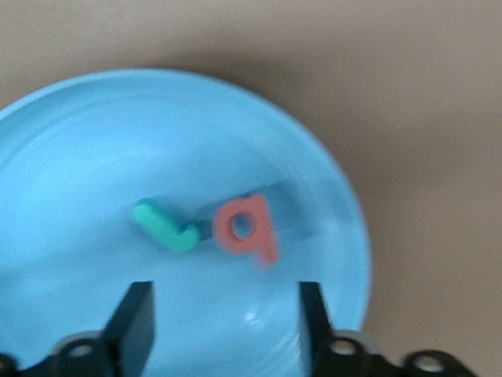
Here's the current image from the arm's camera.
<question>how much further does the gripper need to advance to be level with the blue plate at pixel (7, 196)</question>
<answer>4.8 centimeters.</answer>
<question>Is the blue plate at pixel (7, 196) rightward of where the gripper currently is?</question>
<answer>No.</answer>
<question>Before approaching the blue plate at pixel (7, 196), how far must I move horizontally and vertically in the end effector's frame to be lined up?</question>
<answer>10.0 centimeters left, 2.8 centimeters up.</answer>
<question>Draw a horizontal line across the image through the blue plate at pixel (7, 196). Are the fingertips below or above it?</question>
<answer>Below.</answer>
